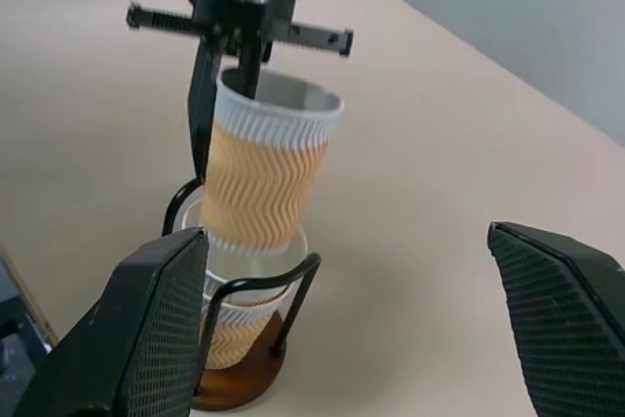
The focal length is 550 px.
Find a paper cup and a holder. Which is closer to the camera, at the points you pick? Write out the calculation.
Paper cup: pixel (268, 141), depth ≈ 25.5 cm
Holder: pixel (233, 387), depth ≈ 34.4 cm
Depths: 25.5 < 34.4
Closer to the camera: paper cup
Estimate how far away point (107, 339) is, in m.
0.066
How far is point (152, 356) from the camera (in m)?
0.070
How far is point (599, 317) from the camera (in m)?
0.069
